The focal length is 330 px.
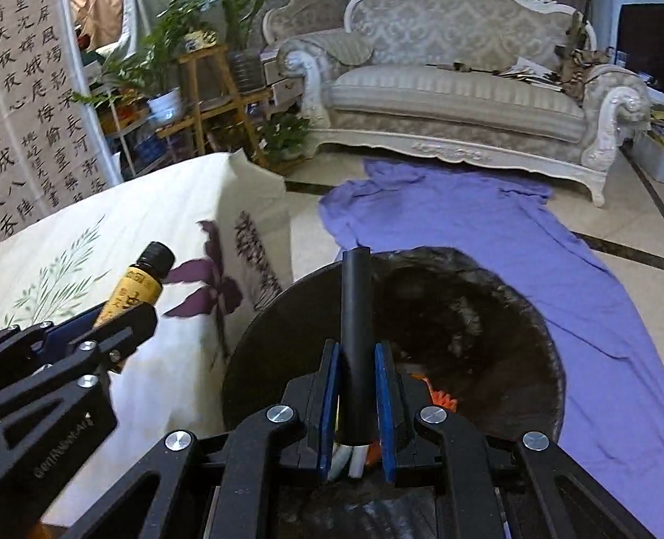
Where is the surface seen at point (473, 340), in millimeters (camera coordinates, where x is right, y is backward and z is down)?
(144, -311, 73)

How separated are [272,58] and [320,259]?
1243 millimetres

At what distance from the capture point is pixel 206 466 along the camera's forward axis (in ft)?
0.21

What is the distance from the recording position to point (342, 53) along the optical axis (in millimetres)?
1556

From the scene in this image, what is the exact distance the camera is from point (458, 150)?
4.737 ft

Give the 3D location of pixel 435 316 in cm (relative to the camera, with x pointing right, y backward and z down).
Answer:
(10.9, -33.6, 5.0)

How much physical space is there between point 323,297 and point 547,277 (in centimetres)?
98.5

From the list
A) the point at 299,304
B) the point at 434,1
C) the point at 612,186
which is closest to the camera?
the point at 299,304

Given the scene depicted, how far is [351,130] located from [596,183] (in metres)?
1.29

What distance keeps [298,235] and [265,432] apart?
1.28m

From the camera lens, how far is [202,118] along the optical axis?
1.26 metres

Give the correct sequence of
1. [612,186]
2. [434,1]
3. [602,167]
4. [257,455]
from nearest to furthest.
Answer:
[257,455] < [602,167] < [612,186] < [434,1]

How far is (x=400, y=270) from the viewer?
1.066ft

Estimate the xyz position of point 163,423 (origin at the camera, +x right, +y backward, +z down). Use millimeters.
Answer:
(-97, -155, 86)

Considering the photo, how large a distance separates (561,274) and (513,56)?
1.39 meters

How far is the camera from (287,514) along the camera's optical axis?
0.575 feet

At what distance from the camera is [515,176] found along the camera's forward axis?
1.42 metres

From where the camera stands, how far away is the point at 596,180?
117.1 centimetres

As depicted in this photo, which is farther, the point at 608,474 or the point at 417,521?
the point at 608,474

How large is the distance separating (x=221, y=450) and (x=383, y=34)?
229.4 centimetres

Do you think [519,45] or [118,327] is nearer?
[118,327]

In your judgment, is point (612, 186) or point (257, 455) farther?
point (612, 186)

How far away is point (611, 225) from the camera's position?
3.677ft
